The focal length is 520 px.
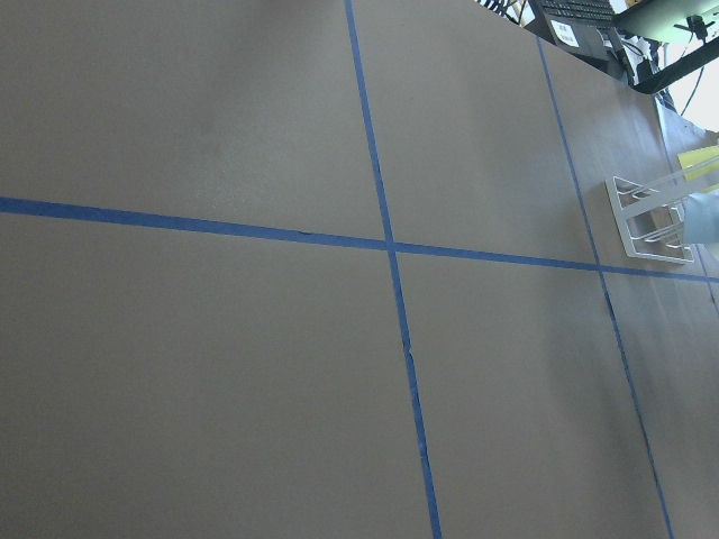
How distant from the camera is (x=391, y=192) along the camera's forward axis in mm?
529

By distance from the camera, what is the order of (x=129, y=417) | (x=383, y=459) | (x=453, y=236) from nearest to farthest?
(x=129, y=417) < (x=383, y=459) < (x=453, y=236)

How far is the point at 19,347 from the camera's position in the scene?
0.983 feet

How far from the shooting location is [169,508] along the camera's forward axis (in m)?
0.322

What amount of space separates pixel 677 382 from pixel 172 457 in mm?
756

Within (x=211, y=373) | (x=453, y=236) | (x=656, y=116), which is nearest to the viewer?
(x=211, y=373)

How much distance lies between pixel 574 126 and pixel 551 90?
0.069 metres

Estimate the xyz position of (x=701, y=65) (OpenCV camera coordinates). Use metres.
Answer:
(0.751, -0.456, 1.141)

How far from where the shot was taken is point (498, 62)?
2.445ft

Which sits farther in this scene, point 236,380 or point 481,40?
point 481,40

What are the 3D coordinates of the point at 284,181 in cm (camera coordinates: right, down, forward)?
(-6.5, -7.9, 45.1)

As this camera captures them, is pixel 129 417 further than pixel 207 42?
No

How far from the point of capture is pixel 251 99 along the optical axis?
45.5cm

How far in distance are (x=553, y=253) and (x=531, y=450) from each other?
26.4 centimetres

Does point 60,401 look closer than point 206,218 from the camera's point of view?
Yes

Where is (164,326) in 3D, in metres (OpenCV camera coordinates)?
(-0.132, 0.036, 0.353)

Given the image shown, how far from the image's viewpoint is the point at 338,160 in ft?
1.633

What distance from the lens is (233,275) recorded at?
39.5 centimetres

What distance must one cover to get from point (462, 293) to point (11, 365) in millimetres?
398

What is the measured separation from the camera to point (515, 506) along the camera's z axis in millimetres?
502

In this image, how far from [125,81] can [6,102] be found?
0.083 m

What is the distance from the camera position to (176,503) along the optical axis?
0.325 m

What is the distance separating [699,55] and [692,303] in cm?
59.0
